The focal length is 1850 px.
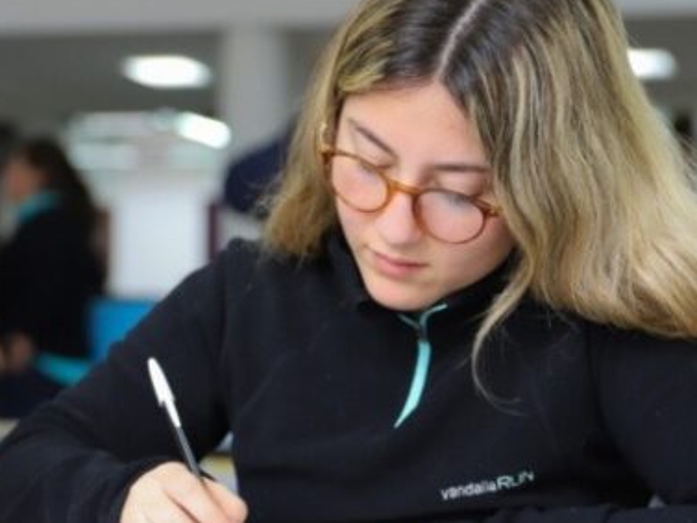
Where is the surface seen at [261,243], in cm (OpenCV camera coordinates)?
(-8, -2, 180)

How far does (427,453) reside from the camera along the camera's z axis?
1613mm

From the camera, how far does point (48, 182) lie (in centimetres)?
633

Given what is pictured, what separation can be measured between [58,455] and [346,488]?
10.1 inches

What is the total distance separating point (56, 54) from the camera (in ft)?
31.8

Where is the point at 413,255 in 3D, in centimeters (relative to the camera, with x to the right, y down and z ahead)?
(5, 0, 155)

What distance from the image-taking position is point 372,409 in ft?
5.42

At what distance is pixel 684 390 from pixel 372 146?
1.06 feet

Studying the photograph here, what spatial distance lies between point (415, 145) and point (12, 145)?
12059 millimetres

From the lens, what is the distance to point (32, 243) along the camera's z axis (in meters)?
6.33

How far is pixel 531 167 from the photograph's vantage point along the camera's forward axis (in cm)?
153

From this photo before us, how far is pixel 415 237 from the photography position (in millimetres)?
1523

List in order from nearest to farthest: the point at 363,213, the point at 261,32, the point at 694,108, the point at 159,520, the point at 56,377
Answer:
1. the point at 159,520
2. the point at 363,213
3. the point at 56,377
4. the point at 261,32
5. the point at 694,108

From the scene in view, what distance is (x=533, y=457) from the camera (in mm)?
1603

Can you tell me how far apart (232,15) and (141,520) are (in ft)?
22.7

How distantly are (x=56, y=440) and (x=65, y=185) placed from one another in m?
4.82

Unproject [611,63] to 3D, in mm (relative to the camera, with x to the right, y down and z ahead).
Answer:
(222, -168, 1591)

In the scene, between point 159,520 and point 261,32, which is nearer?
point 159,520

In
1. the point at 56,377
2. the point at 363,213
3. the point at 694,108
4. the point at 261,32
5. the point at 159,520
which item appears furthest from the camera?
the point at 694,108

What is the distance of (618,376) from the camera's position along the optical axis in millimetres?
1586

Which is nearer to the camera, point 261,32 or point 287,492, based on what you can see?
point 287,492

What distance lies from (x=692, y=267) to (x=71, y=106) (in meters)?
11.5

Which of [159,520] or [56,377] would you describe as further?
[56,377]
